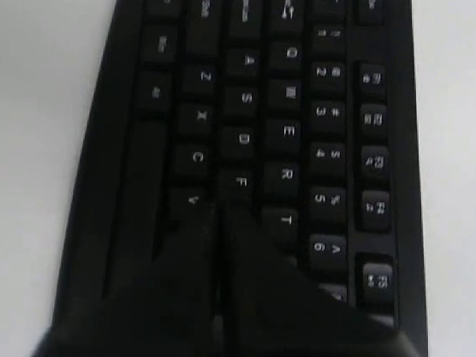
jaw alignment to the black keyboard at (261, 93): right by 2.0 centimetres, up by 2.5 centimetres
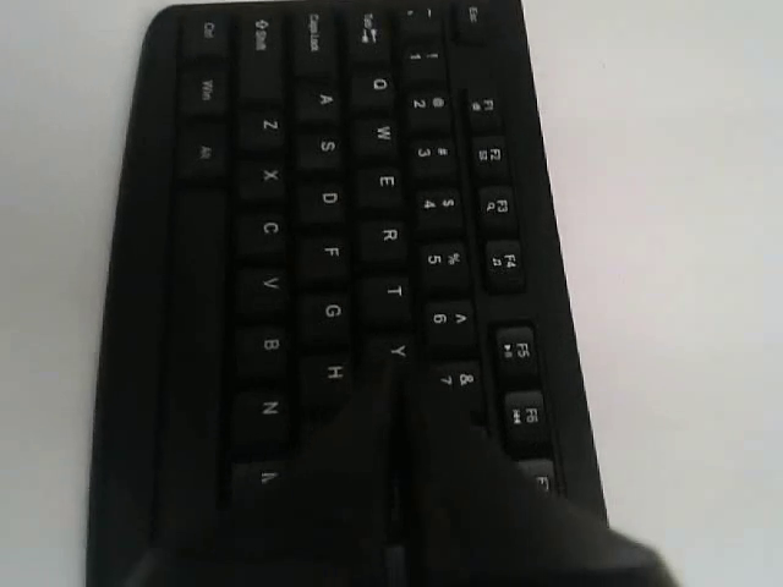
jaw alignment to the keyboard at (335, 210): left by 1.8 centimetres, up by 2.4 centimetres
